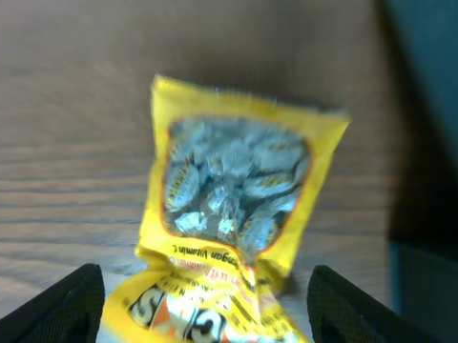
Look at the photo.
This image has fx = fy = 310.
do i go right to grab the yellow candy bag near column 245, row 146?
Answer:
yes
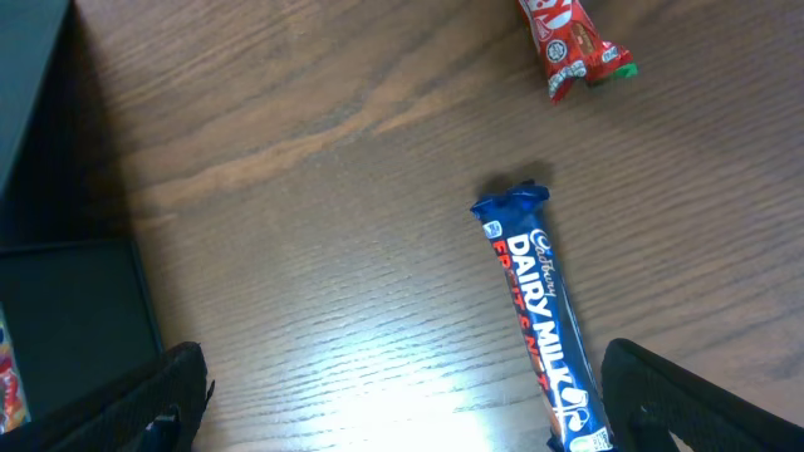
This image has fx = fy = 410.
do i go right to grab the blue chocolate bar?
Answer:
yes
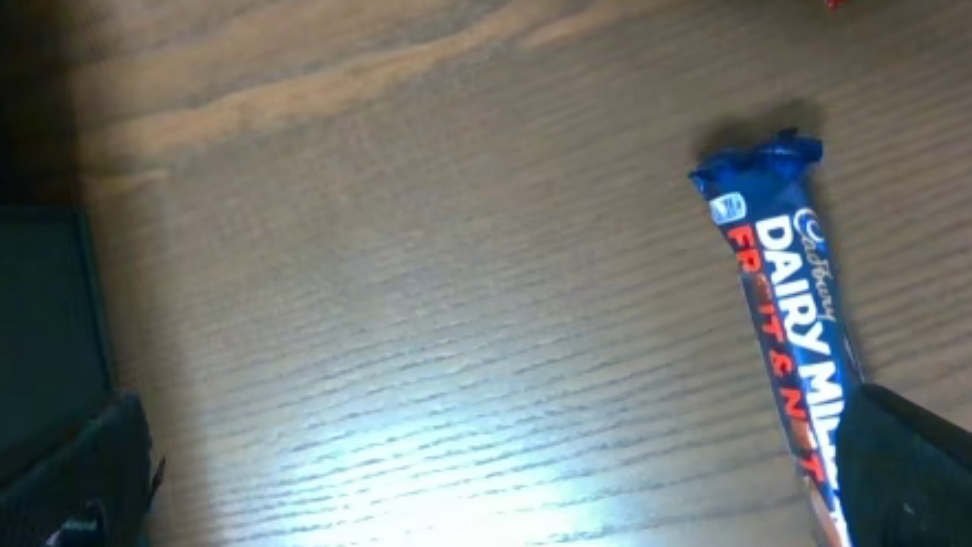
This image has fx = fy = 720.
do i go right to grab the blue chocolate bar?
Answer:
yes
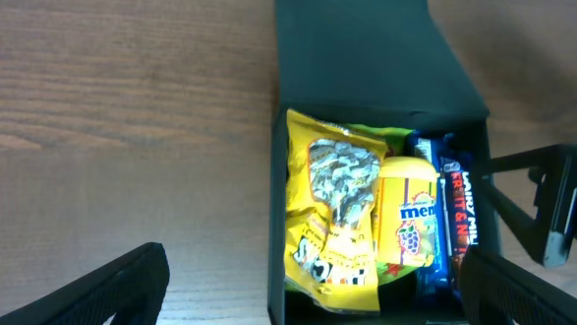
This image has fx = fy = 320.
do i go right to grab the lid near column 366, row 57?
Answer:
yes
